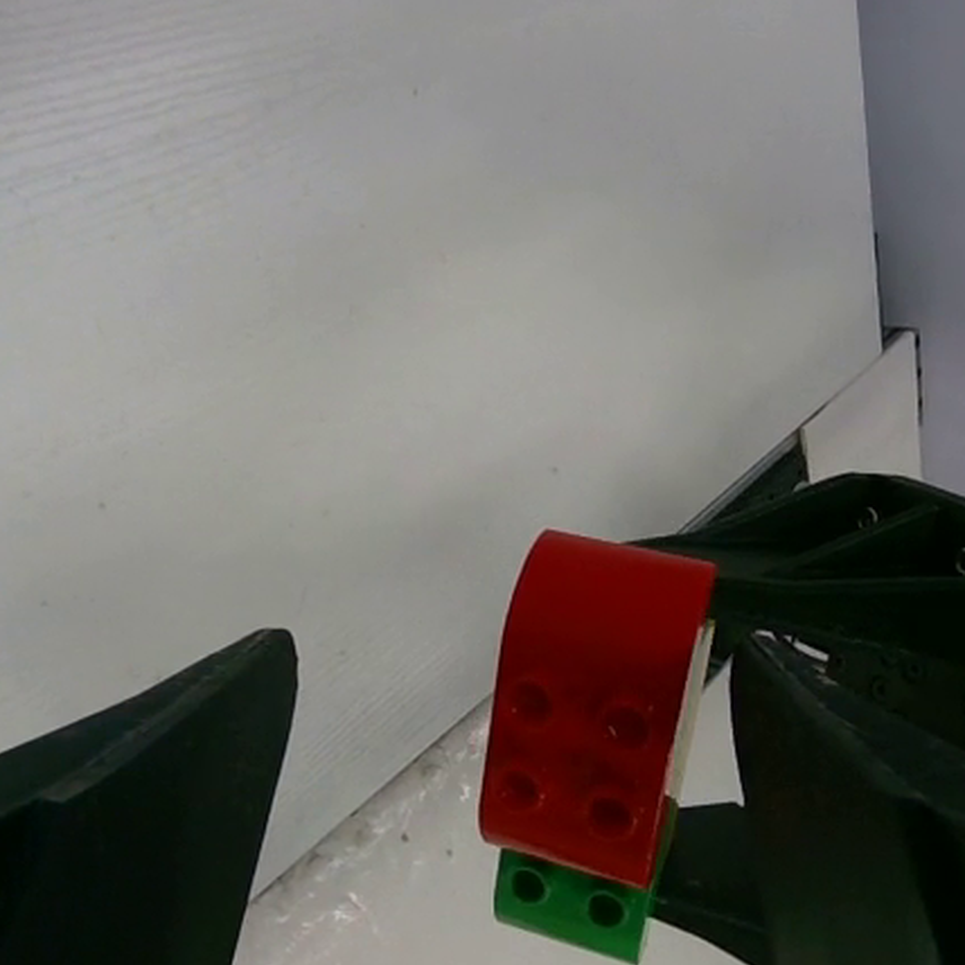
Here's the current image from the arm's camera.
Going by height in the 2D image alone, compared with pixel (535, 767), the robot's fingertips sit higher.
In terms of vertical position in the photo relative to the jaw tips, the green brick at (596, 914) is further down.
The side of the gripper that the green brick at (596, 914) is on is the right.
